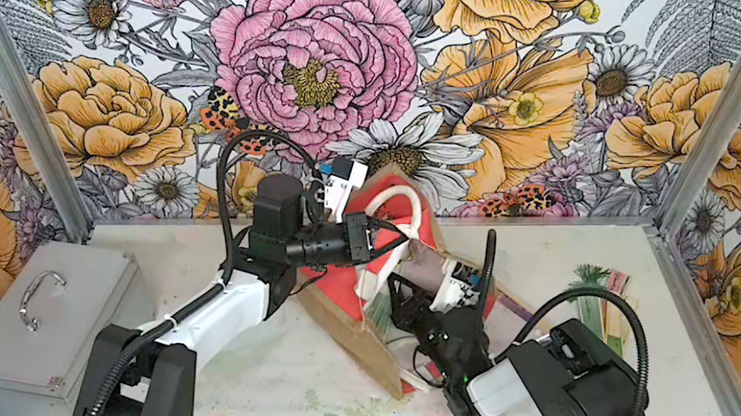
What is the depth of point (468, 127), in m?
1.111
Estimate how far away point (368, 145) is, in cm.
113.3
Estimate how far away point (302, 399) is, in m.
0.984
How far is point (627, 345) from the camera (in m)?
1.049
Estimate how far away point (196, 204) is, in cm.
124.4
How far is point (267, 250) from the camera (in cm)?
76.8
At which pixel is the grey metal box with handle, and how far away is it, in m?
(77, 293), 0.924 m
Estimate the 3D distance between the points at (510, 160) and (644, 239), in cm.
31.8
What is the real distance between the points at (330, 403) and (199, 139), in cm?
53.5
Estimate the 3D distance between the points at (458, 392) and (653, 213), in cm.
69.0
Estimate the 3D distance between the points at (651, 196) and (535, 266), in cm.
30.4
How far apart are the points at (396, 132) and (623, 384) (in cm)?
64.0
